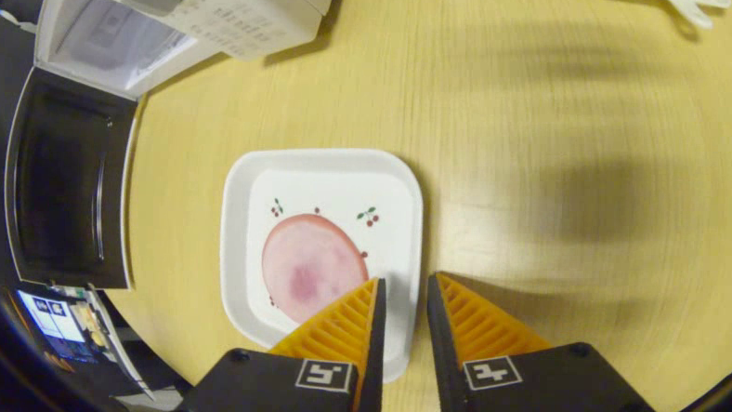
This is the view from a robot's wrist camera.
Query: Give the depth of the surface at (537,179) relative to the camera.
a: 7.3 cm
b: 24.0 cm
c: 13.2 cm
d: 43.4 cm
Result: c: 13.2 cm
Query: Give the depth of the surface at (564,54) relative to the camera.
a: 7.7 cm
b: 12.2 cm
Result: b: 12.2 cm
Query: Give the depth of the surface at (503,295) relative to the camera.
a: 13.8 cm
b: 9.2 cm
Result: a: 13.8 cm
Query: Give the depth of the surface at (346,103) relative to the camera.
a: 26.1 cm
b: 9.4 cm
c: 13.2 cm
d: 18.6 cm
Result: d: 18.6 cm
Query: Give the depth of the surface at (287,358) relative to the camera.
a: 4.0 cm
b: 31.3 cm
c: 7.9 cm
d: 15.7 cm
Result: c: 7.9 cm
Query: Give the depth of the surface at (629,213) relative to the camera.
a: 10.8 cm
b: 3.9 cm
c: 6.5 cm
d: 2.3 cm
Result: a: 10.8 cm
